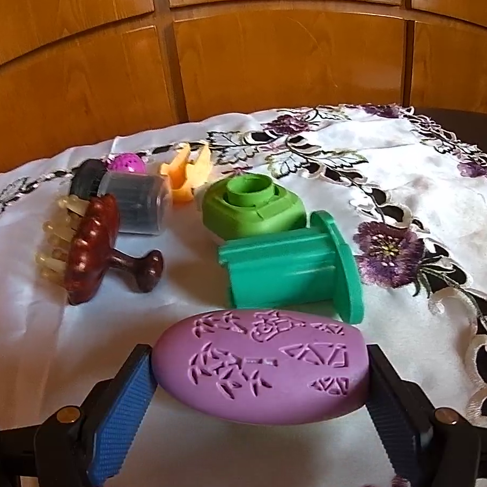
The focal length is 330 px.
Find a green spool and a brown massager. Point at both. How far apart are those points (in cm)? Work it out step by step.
Green spool: at (289, 271), depth ≈ 14.9 cm
Brown massager: at (91, 249), depth ≈ 14.7 cm
Gap in the image plane ≈ 9.6 cm
Depth gap = 14.9 − 14.7 = 0.2 cm
Distance = √(gap in the image plane² + depth gap²) = √(9.6² + 0.2²) = 9.6 cm
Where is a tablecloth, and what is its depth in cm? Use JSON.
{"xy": [450, 184], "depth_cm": 25.0}
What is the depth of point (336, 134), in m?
0.337
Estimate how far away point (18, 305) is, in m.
0.172
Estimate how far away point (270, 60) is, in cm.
42.2
